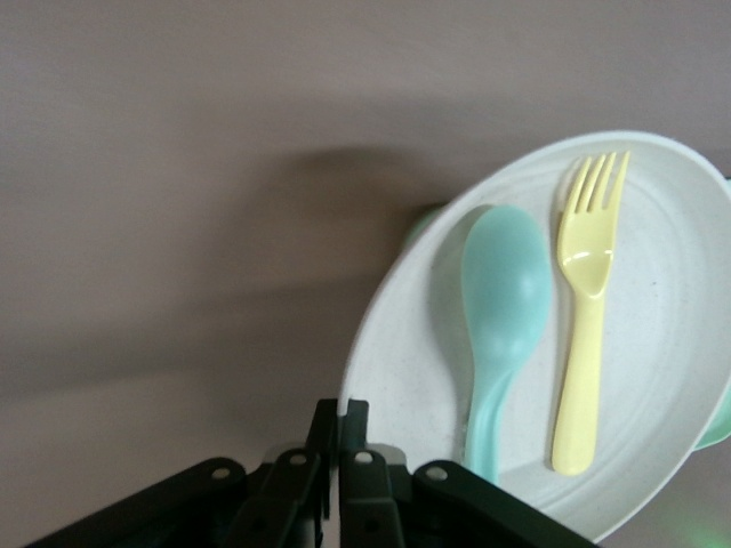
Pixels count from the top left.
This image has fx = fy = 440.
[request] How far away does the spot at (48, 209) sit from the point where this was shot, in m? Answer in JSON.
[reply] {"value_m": 0.188}
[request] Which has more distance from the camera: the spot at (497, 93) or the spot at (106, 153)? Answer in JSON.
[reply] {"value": "spot at (497, 93)"}
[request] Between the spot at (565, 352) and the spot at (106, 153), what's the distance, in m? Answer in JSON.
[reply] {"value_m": 0.215}
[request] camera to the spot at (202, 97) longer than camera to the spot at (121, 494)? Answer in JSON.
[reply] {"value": false}
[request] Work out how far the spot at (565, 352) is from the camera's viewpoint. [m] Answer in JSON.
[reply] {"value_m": 0.190}
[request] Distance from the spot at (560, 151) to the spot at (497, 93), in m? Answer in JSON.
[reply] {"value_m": 0.109}
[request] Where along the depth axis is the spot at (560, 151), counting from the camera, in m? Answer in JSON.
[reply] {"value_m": 0.153}
